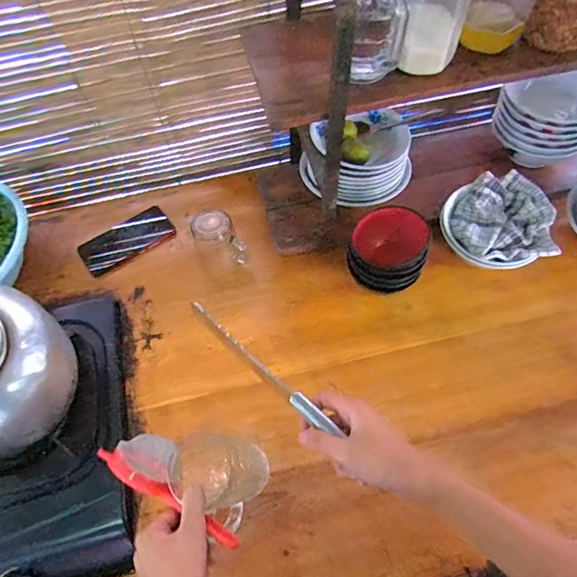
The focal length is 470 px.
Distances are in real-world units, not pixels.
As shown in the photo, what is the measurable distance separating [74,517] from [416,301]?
0.557 metres

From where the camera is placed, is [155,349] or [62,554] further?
[155,349]

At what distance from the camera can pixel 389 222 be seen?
2.113 feet

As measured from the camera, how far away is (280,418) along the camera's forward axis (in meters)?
0.634

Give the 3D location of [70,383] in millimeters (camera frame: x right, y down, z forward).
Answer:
(-284, 124, 616)

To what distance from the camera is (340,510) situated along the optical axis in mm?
593

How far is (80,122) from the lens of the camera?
803mm

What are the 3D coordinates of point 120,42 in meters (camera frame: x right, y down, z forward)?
(-0.244, -0.358, 0.688)

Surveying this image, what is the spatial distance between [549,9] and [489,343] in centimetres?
43.3

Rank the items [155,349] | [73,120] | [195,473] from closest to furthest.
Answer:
[195,473] → [155,349] → [73,120]

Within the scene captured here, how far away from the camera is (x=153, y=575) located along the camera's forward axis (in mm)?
443

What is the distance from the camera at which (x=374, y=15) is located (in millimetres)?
514

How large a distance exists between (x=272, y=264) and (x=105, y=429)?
346mm

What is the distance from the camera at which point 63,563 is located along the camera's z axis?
586 mm

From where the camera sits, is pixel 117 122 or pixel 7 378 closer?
pixel 7 378

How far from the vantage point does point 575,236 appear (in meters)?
0.737

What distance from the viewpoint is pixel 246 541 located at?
22.69 inches

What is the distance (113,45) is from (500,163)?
25.04 inches

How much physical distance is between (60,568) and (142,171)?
0.621 meters

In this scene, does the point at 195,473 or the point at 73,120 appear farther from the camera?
the point at 73,120

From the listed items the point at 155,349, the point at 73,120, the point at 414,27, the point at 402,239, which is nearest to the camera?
the point at 414,27

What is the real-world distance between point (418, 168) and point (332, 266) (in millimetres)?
253

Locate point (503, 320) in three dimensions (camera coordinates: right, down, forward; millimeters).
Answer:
(326, 49, 718)
